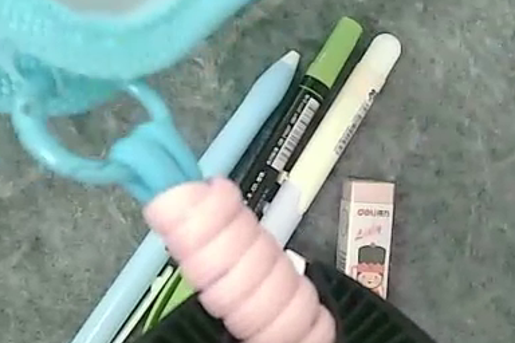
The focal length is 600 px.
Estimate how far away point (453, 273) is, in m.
0.229
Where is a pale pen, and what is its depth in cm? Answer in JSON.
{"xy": [346, 115], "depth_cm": 21.2}
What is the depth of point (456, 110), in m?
0.229
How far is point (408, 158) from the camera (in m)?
0.225
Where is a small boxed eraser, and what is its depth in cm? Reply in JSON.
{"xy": [366, 233], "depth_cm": 21.5}
